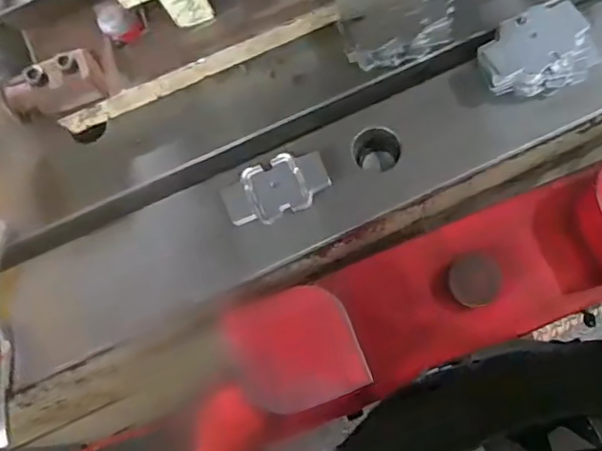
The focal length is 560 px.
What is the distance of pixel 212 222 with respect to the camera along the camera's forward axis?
1.982 ft

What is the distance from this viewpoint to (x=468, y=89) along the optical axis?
0.58m

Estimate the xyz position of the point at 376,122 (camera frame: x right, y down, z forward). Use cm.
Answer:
(8.4, -11.2, 60.6)

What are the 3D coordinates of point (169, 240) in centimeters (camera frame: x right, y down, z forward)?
(-12.8, 1.5, 61.7)

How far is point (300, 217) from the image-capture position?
0.62 meters

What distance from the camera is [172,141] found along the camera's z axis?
2.083 ft

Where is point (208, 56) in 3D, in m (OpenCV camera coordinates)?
(-0.091, -0.178, 0.628)

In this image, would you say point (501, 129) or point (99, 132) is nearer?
point (501, 129)

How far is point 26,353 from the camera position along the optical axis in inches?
25.01

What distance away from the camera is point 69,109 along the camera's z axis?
613mm

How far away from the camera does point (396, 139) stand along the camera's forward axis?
59.5cm

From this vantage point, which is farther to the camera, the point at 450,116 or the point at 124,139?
the point at 124,139

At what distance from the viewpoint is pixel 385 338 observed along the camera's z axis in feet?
2.11

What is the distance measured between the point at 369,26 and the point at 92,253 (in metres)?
0.37

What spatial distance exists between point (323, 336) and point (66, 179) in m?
0.32

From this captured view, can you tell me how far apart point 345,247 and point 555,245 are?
0.811 feet

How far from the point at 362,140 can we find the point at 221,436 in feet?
1.05

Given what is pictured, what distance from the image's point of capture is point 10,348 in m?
0.63

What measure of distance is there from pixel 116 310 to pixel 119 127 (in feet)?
0.64

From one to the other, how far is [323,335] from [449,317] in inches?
6.59
